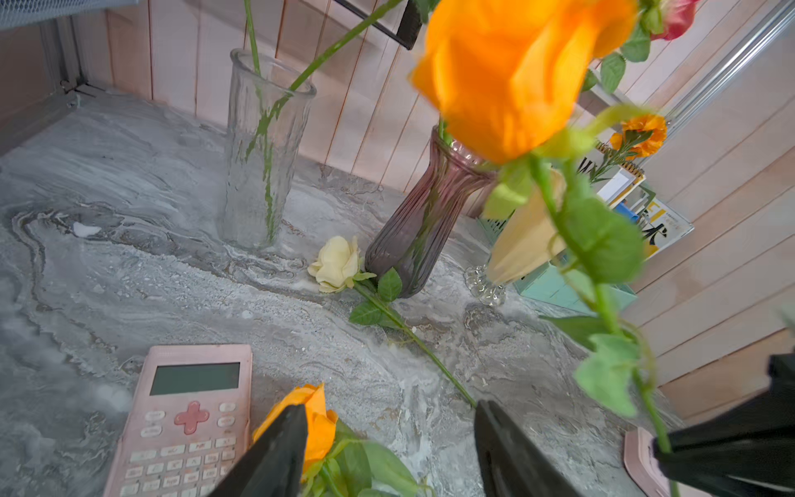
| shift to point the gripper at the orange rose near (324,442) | Left by 4.8 cm / down by 11.7 cm |
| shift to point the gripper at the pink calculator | Left by 14.8 cm / down by 11.3 cm |
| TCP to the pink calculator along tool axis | 5.9 cm |
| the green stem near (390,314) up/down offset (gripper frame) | Down by 14.8 cm |
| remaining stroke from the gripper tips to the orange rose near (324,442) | 6.0 cm |
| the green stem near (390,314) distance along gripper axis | 23.6 cm |
